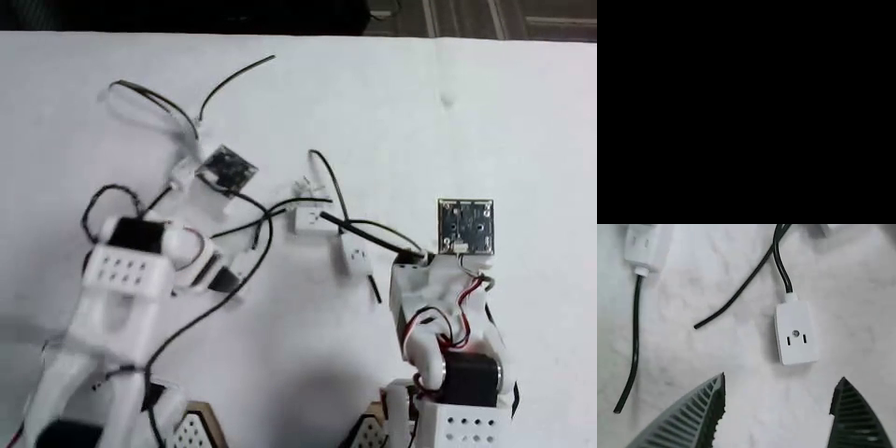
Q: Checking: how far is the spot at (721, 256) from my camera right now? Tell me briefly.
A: Close to 19.3 cm.
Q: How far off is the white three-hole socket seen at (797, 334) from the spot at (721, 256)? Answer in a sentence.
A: It's about 8.4 cm.
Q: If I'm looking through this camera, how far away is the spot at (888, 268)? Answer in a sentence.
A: The camera is 18.6 cm from the spot at (888, 268).
